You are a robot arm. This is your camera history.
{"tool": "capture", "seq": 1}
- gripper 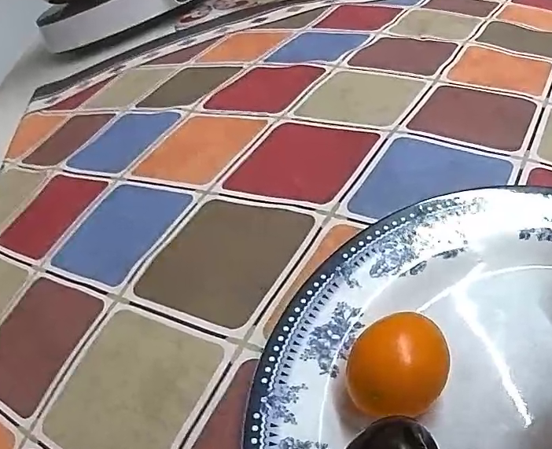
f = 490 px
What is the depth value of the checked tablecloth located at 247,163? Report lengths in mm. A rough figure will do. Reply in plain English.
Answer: 275 mm, roughly.
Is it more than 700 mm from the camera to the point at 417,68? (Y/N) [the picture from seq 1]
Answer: N
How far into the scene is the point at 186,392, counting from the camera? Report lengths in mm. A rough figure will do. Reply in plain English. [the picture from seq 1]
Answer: Maybe 176 mm.
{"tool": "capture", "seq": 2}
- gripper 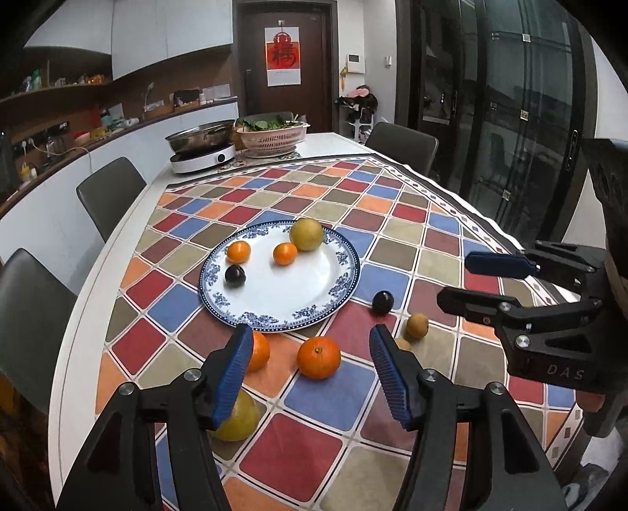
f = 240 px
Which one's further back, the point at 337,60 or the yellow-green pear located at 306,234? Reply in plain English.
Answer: Looks like the point at 337,60.
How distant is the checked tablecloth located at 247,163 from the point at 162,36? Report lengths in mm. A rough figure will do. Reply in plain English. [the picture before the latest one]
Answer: Best guess: 322 mm.
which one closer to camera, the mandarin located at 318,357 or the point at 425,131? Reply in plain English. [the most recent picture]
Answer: Looks like the mandarin located at 318,357.
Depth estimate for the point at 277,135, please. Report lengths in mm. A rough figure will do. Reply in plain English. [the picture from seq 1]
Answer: 291 mm.
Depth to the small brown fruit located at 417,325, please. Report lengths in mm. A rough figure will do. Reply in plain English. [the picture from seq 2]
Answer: 228 mm from the camera.
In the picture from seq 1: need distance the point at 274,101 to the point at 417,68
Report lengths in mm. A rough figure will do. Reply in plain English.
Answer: ~103 mm
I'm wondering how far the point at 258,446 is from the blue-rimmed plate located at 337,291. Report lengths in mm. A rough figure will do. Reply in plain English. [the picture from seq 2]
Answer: I'd say 190 mm.
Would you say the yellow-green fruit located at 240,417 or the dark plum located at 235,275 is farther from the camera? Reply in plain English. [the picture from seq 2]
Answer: It would be the dark plum.
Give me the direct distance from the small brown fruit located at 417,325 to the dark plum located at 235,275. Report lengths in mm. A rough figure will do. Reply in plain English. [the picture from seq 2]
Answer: About 221 mm, straight-line.
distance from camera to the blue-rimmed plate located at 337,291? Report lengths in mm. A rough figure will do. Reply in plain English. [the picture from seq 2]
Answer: Somewhere near 283 mm.
